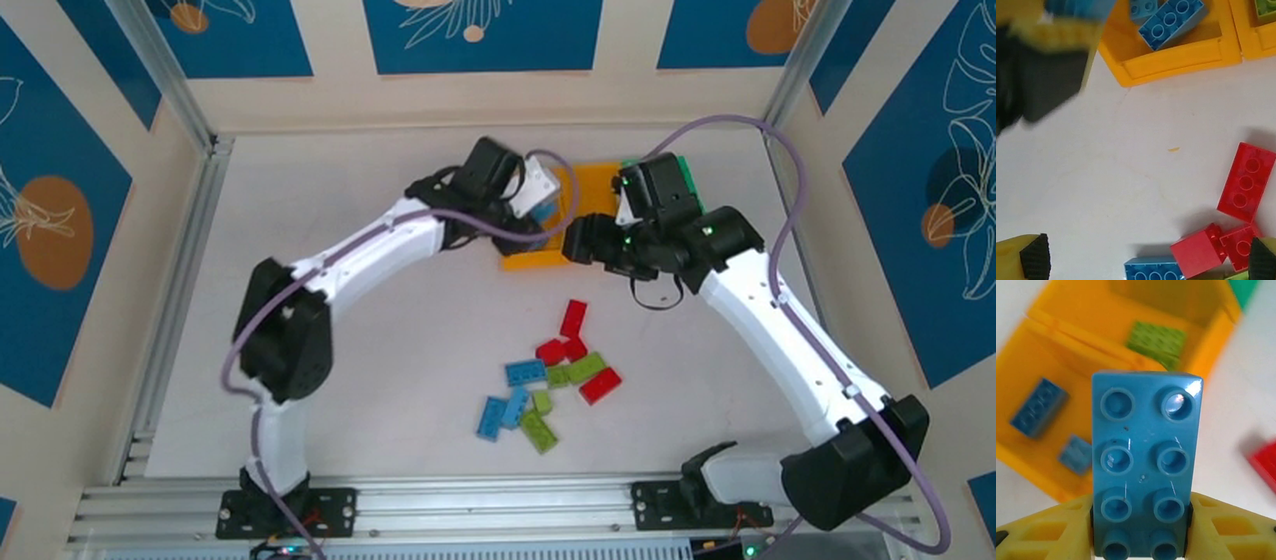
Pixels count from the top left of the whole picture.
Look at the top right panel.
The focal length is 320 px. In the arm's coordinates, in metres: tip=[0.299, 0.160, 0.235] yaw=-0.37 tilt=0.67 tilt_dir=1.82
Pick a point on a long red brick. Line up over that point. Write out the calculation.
Long red brick: pixel (1247, 181)
Where the gripper would land: (1247, 188)
Gap right in the image ≈ 0.000 m
Gap up in the image ≈ 0.006 m
Image right, in the arm's axes = (cos(yaw), sin(yaw)) = (cos(-0.37), sin(-0.37)) = (0.932, -0.362)
Image up, in the arm's axes = (-sin(yaw), cos(yaw)) = (0.362, 0.932)
Move = gap right × image right + gap up × image up = 0.000 × (0.932, -0.362) + 0.006 × (0.362, 0.932) = (0.002, 0.006) m
New position = tip + move = (0.299, 0.160) + (0.002, 0.006) = (0.301, 0.166) m
Length of the move = √(0.002² + 0.006²) = 0.006 m
Lined up already (within 0.02 m)? 0.006 < 0.02, so yes
